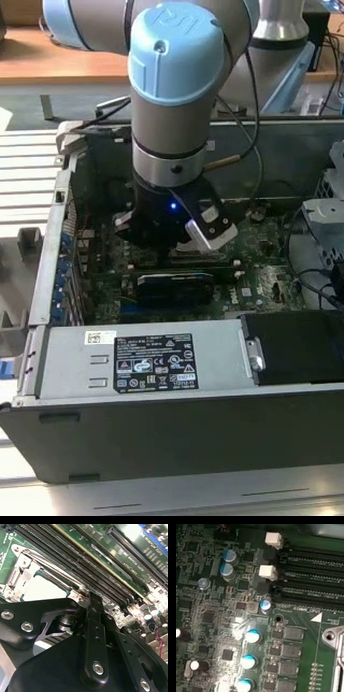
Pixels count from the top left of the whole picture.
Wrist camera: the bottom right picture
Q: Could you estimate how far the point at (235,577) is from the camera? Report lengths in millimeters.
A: 193 mm.
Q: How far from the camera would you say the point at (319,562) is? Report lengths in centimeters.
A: 18.5 cm.
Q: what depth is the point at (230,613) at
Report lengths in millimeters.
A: 188 mm.
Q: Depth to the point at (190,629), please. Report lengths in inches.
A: 7.5 in.
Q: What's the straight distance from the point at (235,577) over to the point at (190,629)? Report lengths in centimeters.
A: 4.3 cm.
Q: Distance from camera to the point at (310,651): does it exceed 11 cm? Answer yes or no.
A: Yes.
